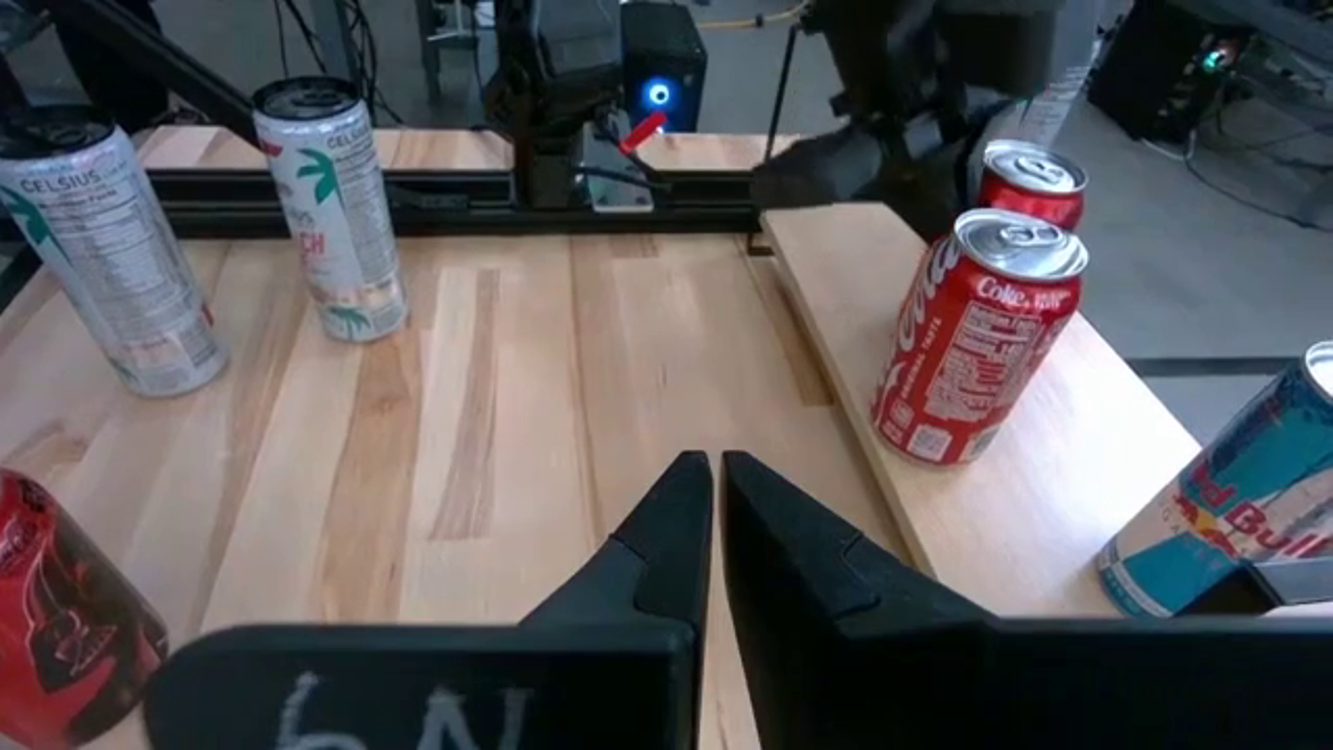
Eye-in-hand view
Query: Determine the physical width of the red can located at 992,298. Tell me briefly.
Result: The red can located at 992,298 has a width of 2.5in.
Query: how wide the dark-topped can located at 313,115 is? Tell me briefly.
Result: To grasp the dark-topped can located at 313,115, the gripper must open about 2.2in.
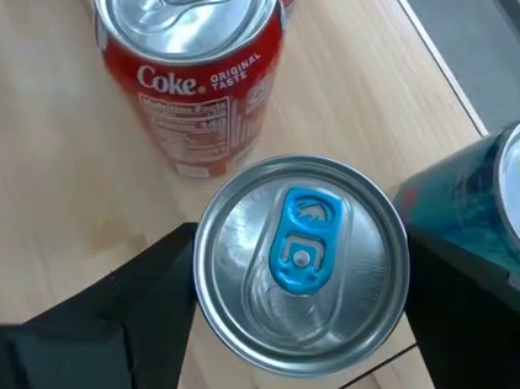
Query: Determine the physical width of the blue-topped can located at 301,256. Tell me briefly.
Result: The blue-topped can located at 301,256 has a width of 2.0in.
